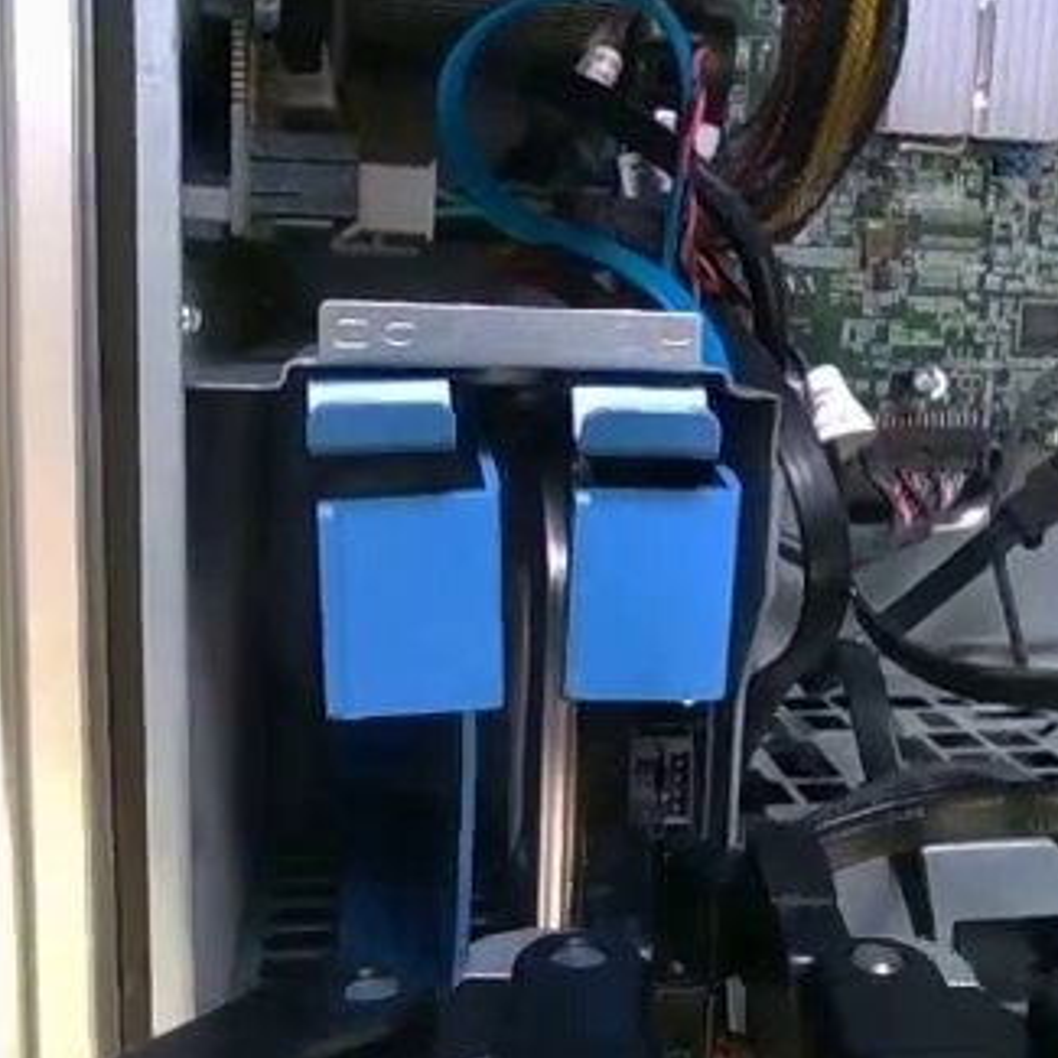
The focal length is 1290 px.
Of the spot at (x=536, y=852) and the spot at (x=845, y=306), the spot at (x=845, y=306) is lower.
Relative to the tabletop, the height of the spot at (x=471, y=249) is 0.084 meters.
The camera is 0.300 meters above the tabletop.
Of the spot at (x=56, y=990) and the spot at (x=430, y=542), the spot at (x=56, y=990) is lower.
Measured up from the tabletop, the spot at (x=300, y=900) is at 0.063 meters.
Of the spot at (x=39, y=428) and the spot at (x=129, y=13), the spot at (x=129, y=13) is higher.
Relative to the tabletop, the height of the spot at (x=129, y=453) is 0.165 meters.
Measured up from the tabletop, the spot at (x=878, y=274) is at 0.018 meters.
